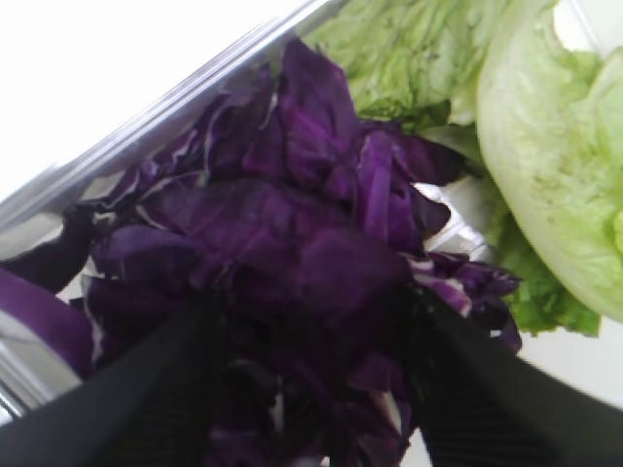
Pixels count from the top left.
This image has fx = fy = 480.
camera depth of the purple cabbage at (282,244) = 127 mm.
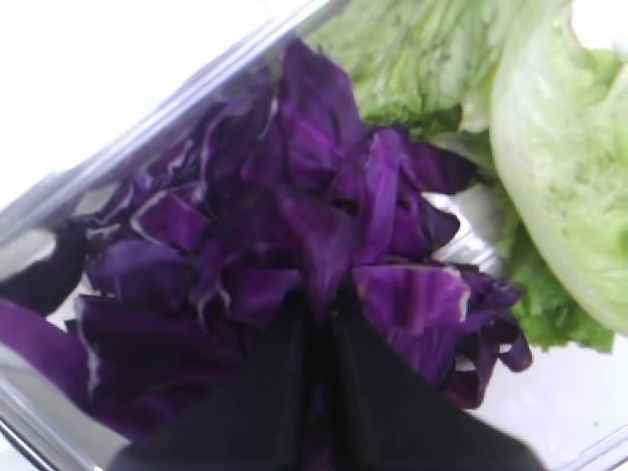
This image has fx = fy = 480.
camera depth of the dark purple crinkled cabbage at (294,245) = 119 mm.
